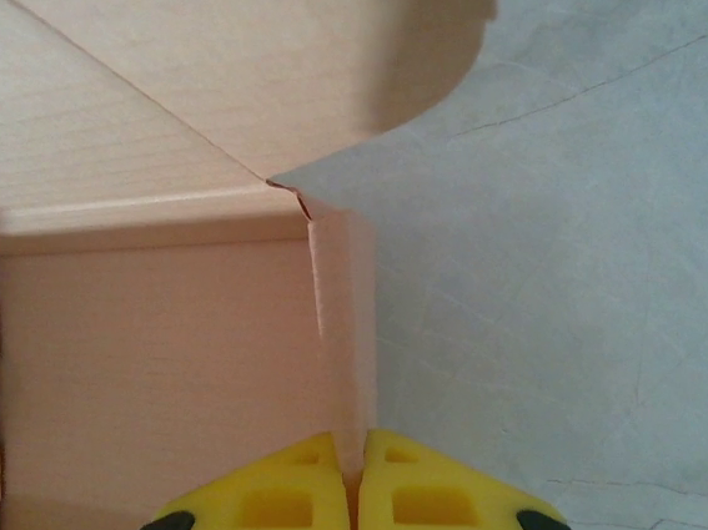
1. Guess how far the box floor at (152, 372) is from the lens.
0.134 m.
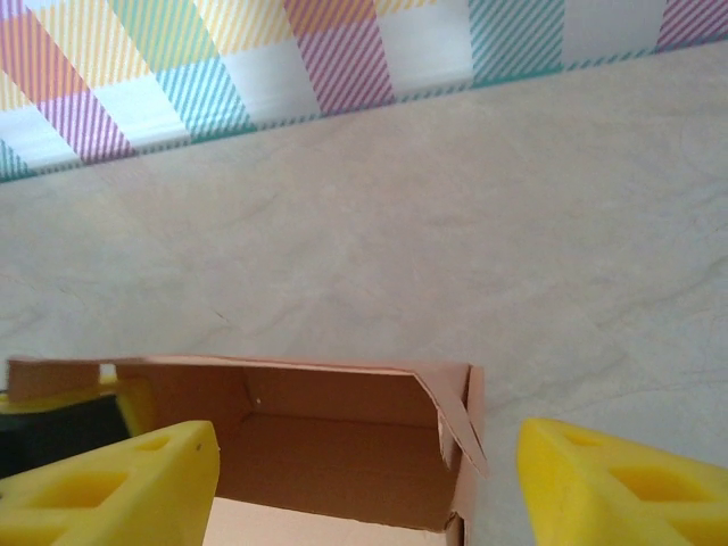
2. Guess how far the plaid strip at (228, 68) is from the lens.
0.491 m.
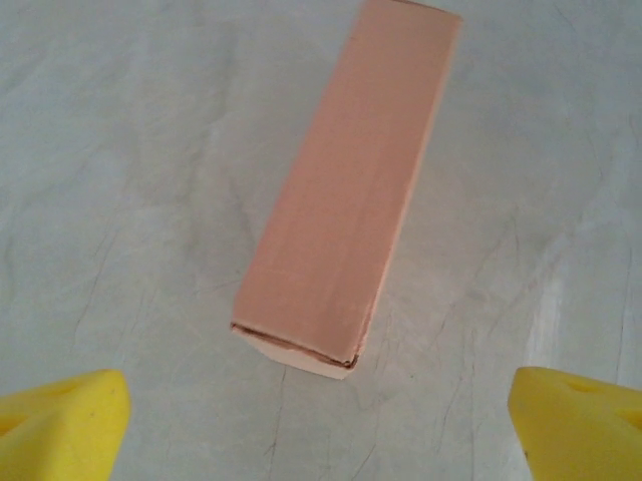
3. Guess how far the paper box at (346, 200) is from the lens.
0.132 m.
